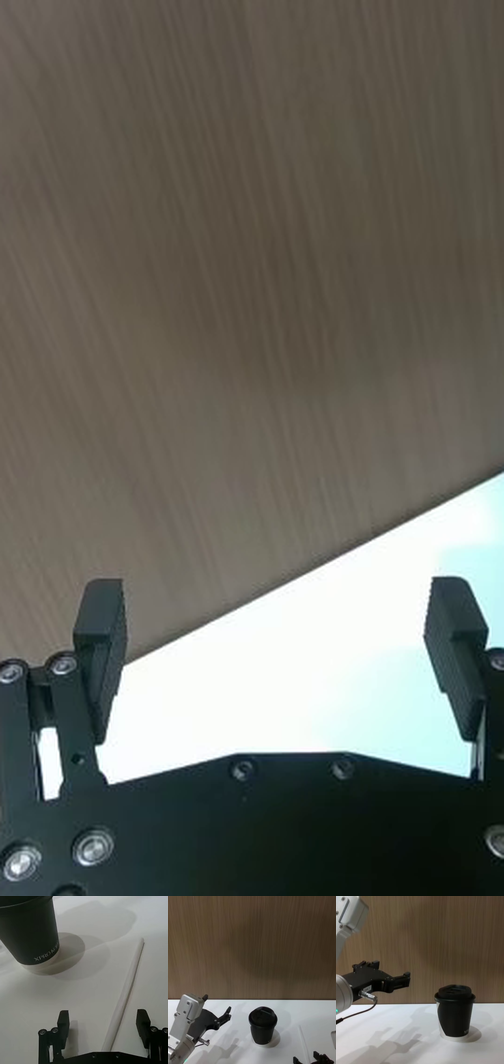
Operator: In terms of depth, which comes first from the camera: the black lidded cup near (x=19, y=919) or the white straw near (x=127, y=987)? Format: JSON
Robot: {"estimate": "black lidded cup"}
Operator: Let me know whether point (x=75, y=1025) is farther from the camera than 10cm. Format: JSON
Robot: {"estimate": true}
Operator: What's the range from the camera to point (x=124, y=969)? Measure in centimeters. Format: JSON
Robot: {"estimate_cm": 22.6}
